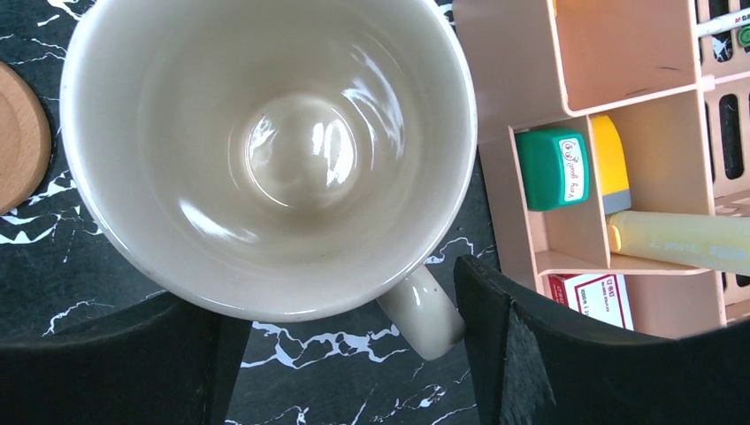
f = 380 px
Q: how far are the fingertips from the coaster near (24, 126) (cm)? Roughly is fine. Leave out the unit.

19

